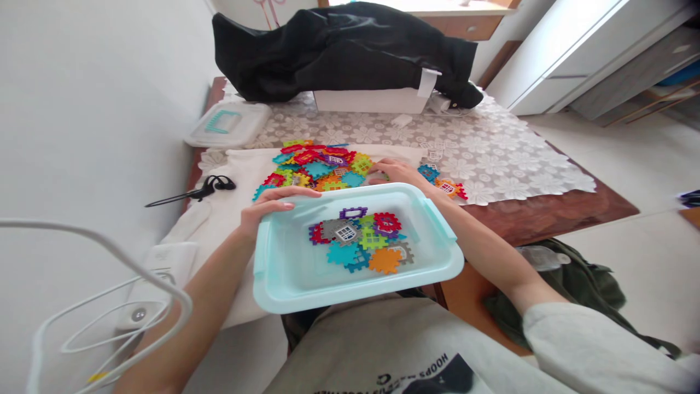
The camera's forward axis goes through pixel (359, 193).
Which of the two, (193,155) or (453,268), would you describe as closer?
(453,268)

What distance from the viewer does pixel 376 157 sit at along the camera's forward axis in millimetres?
444

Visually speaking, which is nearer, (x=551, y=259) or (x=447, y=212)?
(x=447, y=212)

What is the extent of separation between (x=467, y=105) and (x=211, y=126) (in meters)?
0.806

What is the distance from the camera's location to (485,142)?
0.518 metres

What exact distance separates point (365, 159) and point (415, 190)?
0.678 ft

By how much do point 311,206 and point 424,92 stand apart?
1.587 ft

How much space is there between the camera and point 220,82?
0.635 metres

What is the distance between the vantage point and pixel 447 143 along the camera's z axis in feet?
1.664

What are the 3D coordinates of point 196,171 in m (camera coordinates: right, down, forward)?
(-0.403, -0.072, 0.428)

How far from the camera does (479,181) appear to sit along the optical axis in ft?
1.442

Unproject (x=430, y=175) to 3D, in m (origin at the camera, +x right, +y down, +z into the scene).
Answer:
(0.177, -0.059, 0.428)

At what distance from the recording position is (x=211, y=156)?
430mm

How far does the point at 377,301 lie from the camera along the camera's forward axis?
44.6cm

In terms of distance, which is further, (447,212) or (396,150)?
(396,150)

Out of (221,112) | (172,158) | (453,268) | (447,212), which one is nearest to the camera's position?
(453,268)

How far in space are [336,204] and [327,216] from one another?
0.174 feet

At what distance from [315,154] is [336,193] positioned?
0.592 ft

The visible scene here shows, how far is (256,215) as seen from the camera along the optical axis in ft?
0.770

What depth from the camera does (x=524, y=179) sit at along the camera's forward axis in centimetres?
45.1

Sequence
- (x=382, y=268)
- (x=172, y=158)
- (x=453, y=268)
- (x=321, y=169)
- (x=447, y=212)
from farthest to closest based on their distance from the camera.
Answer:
(x=172, y=158), (x=321, y=169), (x=447, y=212), (x=382, y=268), (x=453, y=268)

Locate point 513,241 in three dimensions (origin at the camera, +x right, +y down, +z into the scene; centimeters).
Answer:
(33.1, 13.4, 36.9)

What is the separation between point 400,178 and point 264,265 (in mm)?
278
